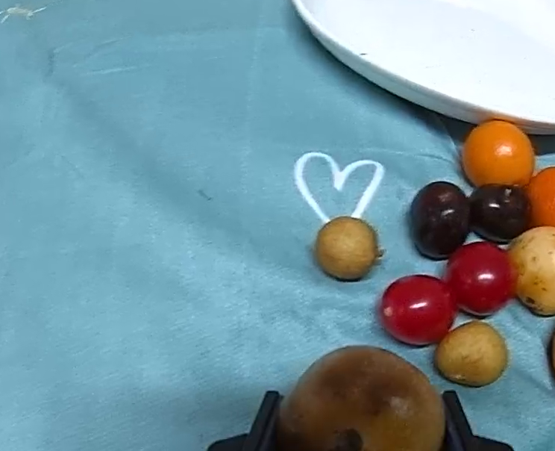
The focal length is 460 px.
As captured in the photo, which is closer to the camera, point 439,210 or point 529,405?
point 529,405

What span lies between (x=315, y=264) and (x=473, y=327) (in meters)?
0.07

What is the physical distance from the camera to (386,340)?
174mm

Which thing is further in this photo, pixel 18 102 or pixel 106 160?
pixel 18 102

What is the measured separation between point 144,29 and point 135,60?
4.0 centimetres

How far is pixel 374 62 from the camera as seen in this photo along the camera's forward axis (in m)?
0.22

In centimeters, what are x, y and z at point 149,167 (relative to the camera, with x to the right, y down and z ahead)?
(-6.5, -3.0, 22.4)

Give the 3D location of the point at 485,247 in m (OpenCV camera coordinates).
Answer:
(0.084, 0.008, 0.172)

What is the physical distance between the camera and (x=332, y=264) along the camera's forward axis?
7.12 inches

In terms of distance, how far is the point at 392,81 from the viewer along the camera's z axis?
0.23 meters

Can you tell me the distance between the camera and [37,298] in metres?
0.18

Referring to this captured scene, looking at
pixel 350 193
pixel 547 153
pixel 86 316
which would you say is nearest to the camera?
pixel 86 316

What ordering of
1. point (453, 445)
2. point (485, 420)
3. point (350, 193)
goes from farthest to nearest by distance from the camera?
point (350, 193) → point (485, 420) → point (453, 445)

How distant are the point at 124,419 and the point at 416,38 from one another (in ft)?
0.95

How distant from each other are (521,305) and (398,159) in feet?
0.32

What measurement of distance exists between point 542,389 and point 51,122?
0.940 ft

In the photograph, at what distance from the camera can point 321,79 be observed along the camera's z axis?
0.26 meters

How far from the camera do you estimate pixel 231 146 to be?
0.765 ft

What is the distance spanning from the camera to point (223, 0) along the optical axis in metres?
0.32

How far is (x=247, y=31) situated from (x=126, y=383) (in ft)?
0.77

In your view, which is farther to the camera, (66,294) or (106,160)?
(106,160)

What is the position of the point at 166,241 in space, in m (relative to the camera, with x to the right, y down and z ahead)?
(-0.049, 0.006, 0.200)

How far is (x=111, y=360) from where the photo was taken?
0.17 meters
